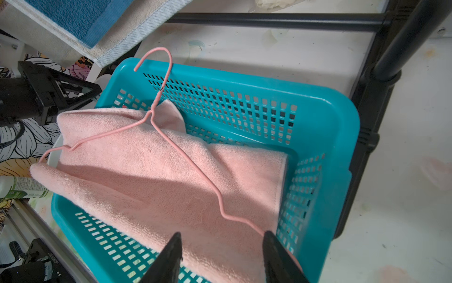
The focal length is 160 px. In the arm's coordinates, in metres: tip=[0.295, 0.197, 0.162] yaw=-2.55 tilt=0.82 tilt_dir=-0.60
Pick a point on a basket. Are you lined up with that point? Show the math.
Basket: at (299, 119)
Where the gripper would land, going straight down: (256, 217)
Gap right in the picture ~ 0.058 m
Gap up in the picture ~ 0.099 m
Picture right, in the arm's axes = (cos(yaw), sin(yaw)) = (cos(-2.55), sin(-2.55)) = (-0.830, -0.558)
Picture up, in the arm's axes = (-sin(yaw), cos(yaw)) = (0.558, -0.830)
Move = gap right * picture right + gap up * picture up = 0.058 * (-0.830, -0.558) + 0.099 * (0.558, -0.830) = (0.007, -0.115) m
Goal = tip + move = (0.295, 0.197) + (0.007, -0.115) = (0.302, 0.082) m
Distance to move = sqrt(0.007**2 + (-0.115)**2) = 0.115 m
Lined up (within 0.02 m)? 0.115 >= 0.02, so no
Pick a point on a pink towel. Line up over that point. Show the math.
Pink towel: at (126, 177)
Where the gripper would land, going straight down: (256, 217)
Gap right in the picture ~ -0.196 m
Gap up in the picture ~ 0.050 m
Picture right, in the arm's axes = (cos(yaw), sin(yaw)) = (cos(-2.55), sin(-2.55)) = (-0.830, -0.558)
Picture up, in the arm's axes = (-sin(yaw), cos(yaw)) = (0.558, -0.830)
Move = gap right * picture right + gap up * picture up = -0.196 * (-0.830, -0.558) + 0.050 * (0.558, -0.830) = (0.191, 0.068) m
Goal = tip + move = (0.295, 0.197) + (0.191, 0.068) = (0.486, 0.265) m
Distance to move = sqrt(0.191**2 + 0.068**2) = 0.203 m
Lined up to begin with (within 0.02 m)? 0.203 >= 0.02, so no
